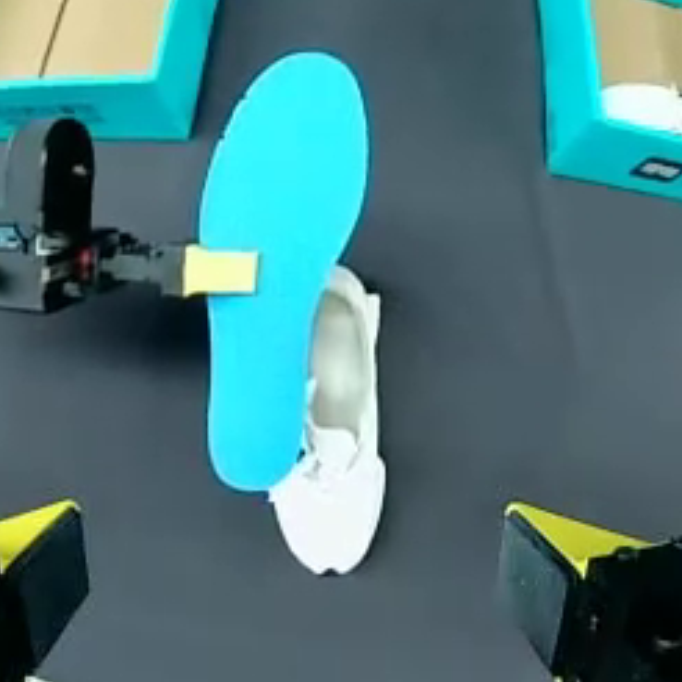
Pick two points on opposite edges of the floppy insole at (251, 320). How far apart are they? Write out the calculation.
Actual span ~ 25.1 cm
Endpoints: (215, 466), (318, 54)
Span in pixels = sqrt((318 - 215)**2 + (466 - 54)**2) = 425 px
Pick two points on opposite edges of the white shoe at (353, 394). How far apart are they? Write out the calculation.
Actual span ~ 27.0 cm
Endpoints: (308, 567), (378, 299)
Span in pixels = sqrt((378 - 308)**2 + (567 - 299)**2) = 277 px
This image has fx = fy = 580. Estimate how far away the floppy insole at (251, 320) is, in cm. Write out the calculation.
Distance from the camera = focal length * actual span / span in pixels = 580 * 25.1 / 425 = 34.3 cm
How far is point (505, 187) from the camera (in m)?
0.590
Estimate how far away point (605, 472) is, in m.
0.544
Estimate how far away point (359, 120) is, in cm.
31.2
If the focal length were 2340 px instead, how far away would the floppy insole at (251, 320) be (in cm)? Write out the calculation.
Distance from the camera = focal length * actual span / span in pixels = 2340 * 25.1 / 425 = 138.2 cm
